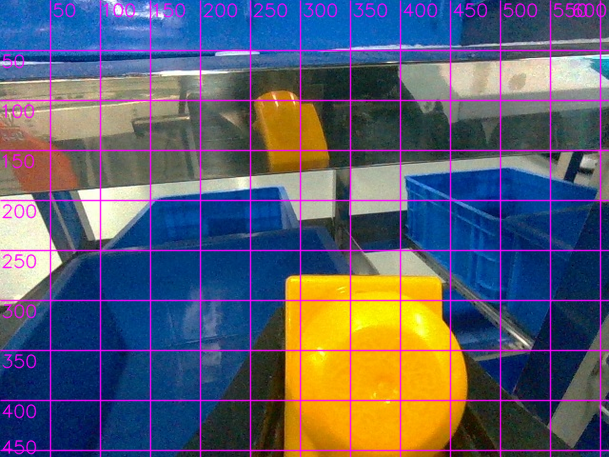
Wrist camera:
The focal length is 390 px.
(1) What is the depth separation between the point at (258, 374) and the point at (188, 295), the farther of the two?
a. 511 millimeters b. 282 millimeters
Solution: a. 511 millimeters
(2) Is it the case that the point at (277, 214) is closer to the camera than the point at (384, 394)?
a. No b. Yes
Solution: a. No
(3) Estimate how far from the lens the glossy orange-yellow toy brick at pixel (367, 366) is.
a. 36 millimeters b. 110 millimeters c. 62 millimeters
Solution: c. 62 millimeters
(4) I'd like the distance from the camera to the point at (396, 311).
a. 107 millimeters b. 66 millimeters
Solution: b. 66 millimeters
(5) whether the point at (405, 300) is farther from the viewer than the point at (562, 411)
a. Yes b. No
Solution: b. No
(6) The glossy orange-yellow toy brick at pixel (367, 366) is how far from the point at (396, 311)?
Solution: 10 millimeters
